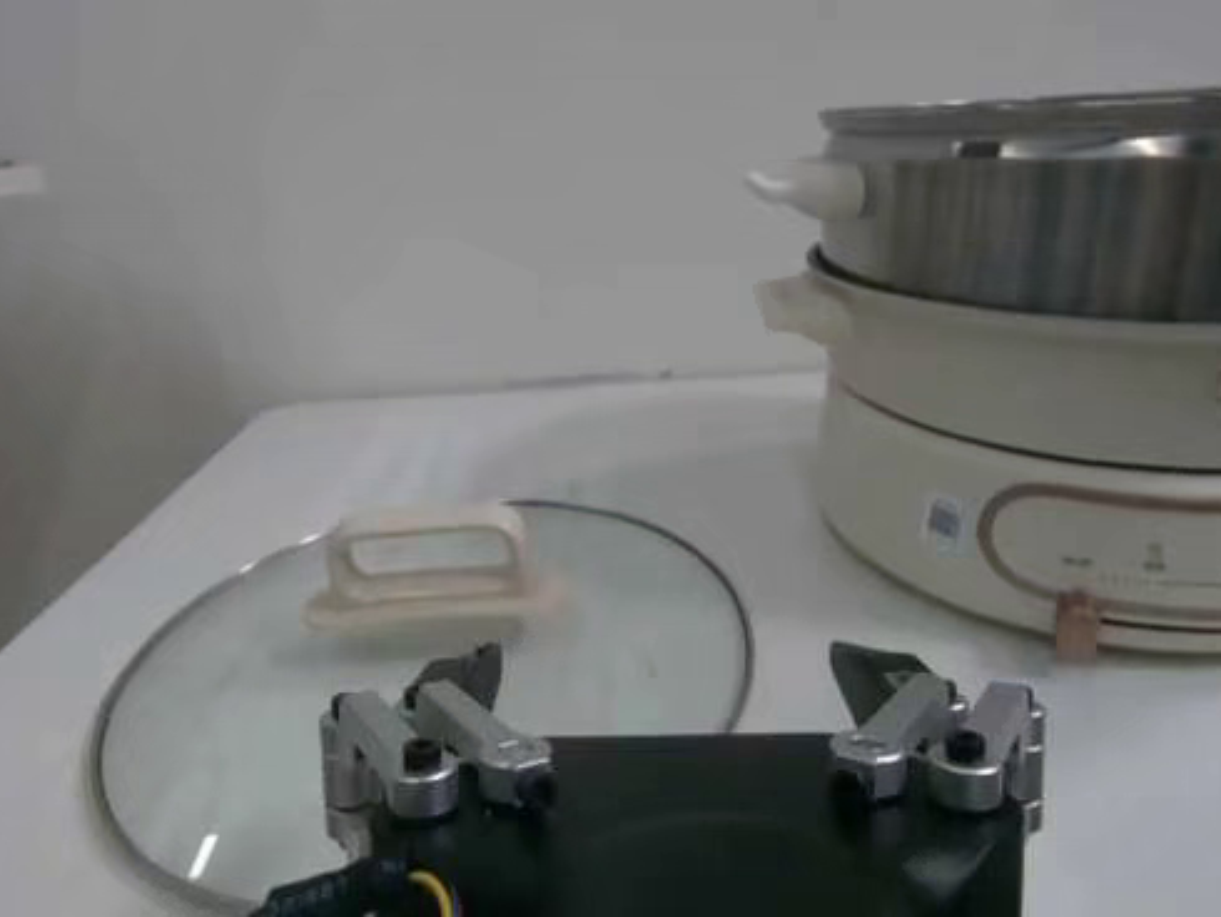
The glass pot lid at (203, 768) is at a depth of 31.6 cm.
